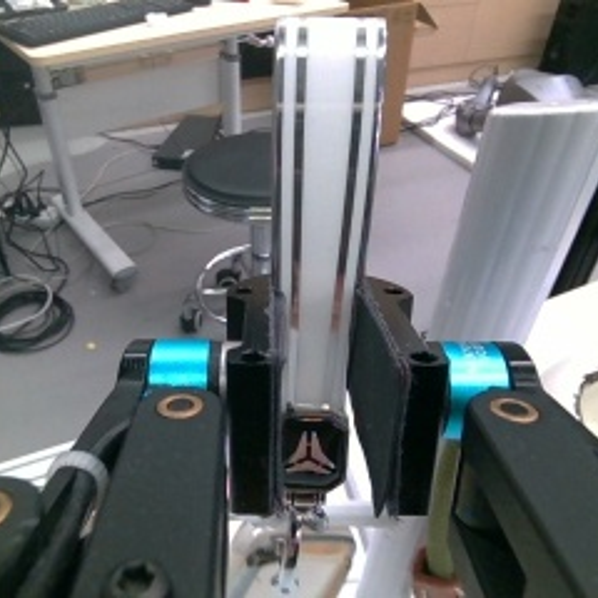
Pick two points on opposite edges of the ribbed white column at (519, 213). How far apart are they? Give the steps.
Real size ≈ 2.0 cm
Opposite edges: (467, 190), (573, 237)
Size in the image = √((573 − 467)² + (237 − 190)²) = 116 px
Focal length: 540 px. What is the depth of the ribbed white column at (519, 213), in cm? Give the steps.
Distance from the camera = focal length × real size ÷ size in the image = 540 × 2.0 ÷ 116 = 9.3 cm
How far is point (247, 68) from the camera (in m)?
2.215
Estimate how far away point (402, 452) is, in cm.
8.0
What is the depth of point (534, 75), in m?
2.161
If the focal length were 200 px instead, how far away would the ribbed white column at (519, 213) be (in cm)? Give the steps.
Distance from the camera = focal length × real size ÷ size in the image = 200 × 2.0 ÷ 116 = 3.4 cm
